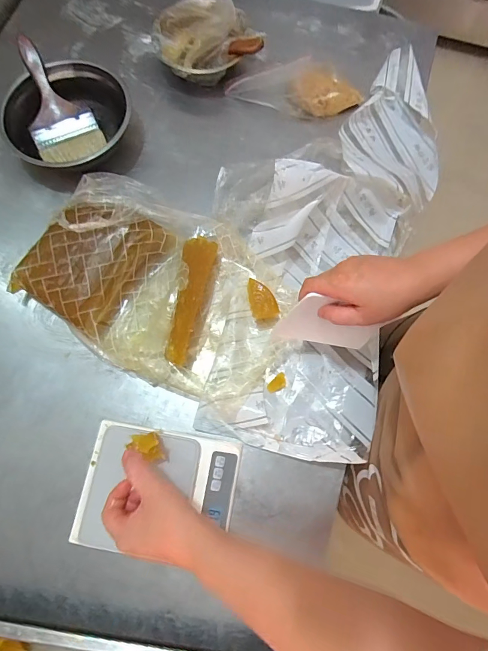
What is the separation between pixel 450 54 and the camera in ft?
5.256

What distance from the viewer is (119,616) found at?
0.452 metres

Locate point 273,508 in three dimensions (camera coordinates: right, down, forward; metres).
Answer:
(0.038, 0.241, 0.491)

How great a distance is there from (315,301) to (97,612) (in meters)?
0.458

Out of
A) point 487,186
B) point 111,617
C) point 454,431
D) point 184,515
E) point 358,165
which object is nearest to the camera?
point 454,431

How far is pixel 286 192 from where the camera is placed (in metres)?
0.508

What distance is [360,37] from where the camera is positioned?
2.291 feet

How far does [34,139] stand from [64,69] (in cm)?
13.5

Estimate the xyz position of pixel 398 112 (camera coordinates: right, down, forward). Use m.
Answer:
(0.266, -0.366, 0.643)

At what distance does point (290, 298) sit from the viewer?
55.4 cm

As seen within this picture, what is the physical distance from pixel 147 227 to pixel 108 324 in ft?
0.491

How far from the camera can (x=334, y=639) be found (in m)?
0.271

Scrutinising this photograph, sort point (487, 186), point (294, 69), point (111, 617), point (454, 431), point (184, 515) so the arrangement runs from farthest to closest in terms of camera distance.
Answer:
1. point (487, 186)
2. point (294, 69)
3. point (111, 617)
4. point (184, 515)
5. point (454, 431)

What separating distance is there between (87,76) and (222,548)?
72.0cm

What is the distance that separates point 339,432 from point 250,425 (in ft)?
0.389

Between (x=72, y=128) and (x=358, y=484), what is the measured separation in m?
0.697

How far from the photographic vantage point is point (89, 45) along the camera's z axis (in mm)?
696

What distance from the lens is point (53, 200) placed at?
61.8 centimetres

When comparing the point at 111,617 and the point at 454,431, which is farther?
the point at 111,617

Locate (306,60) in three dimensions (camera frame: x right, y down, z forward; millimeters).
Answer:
(100, -428, 604)

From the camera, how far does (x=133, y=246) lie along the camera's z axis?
0.513 metres

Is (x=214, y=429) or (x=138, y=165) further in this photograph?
(x=138, y=165)

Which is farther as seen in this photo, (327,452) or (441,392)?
(327,452)
